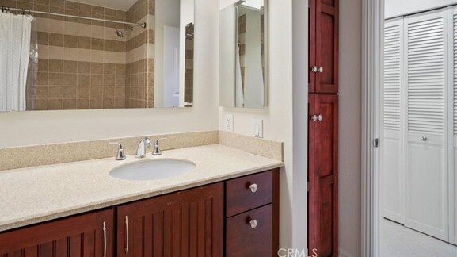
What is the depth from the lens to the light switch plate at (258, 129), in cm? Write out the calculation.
Edge pixels: (257, 119), (257, 137)
Real size across the line of sight ~ 11.6 cm
Size in pixels = 137 - 119 = 18 px
Focal length ~ 250 px
Distance from the camera = focal length * real size / size in pixels = 250 * 11.6 / 18 = 161.1 cm
